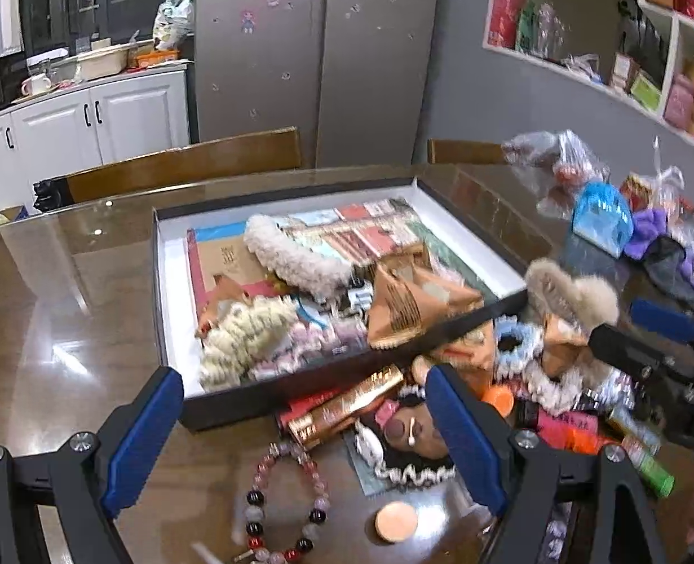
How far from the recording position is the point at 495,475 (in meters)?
0.067

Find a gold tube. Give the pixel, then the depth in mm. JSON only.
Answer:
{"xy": [348, 404], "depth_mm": 200}

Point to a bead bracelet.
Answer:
(286,511)

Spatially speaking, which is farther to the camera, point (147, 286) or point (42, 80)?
point (42, 80)

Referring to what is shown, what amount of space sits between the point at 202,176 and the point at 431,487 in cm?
52.3

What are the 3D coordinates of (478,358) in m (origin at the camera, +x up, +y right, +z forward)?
(-0.049, 0.086, 0.210)

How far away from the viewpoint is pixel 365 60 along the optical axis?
3.595 ft

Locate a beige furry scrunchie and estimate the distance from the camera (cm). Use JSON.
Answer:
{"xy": [574, 291], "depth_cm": 24.9}

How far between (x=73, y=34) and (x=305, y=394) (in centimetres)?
215.7

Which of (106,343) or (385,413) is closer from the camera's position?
(385,413)

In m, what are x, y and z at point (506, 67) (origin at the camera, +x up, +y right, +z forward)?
(0.717, 0.573, 0.934)

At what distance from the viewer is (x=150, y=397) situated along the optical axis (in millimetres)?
84

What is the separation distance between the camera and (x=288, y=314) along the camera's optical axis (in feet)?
0.614

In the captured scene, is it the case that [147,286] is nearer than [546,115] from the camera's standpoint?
Yes

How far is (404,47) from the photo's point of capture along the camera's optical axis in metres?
1.109

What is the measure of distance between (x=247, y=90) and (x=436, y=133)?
794 mm

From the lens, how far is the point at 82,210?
354 millimetres

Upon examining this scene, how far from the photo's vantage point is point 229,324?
179 mm

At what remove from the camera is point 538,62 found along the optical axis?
0.816 metres

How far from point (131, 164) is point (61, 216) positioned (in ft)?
0.499

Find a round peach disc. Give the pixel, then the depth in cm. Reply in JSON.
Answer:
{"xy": [396, 522], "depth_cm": 16.0}
